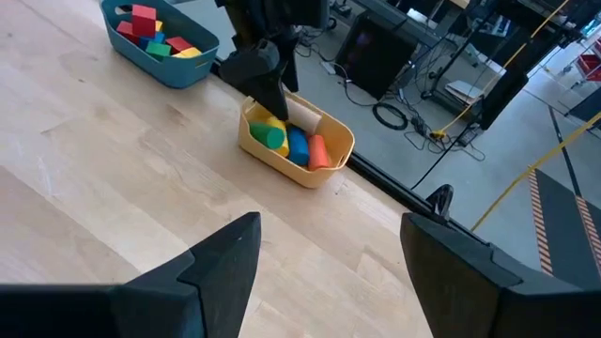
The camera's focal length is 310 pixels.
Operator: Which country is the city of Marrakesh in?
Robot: Marrakesh is in Morocco.
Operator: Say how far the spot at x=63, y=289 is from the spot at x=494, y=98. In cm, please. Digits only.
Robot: 315.4
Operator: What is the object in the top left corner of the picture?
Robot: It is a teal bin holding colorful blocks.
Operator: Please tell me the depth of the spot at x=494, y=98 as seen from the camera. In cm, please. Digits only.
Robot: 262.8
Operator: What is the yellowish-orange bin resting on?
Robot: It is resting on a light wooden tabletop.
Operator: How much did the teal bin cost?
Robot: Can't tell from the photo.
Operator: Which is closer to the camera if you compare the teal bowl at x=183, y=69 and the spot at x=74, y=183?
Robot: spot at x=74, y=183
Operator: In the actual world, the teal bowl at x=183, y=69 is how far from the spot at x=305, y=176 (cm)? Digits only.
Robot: 22.2
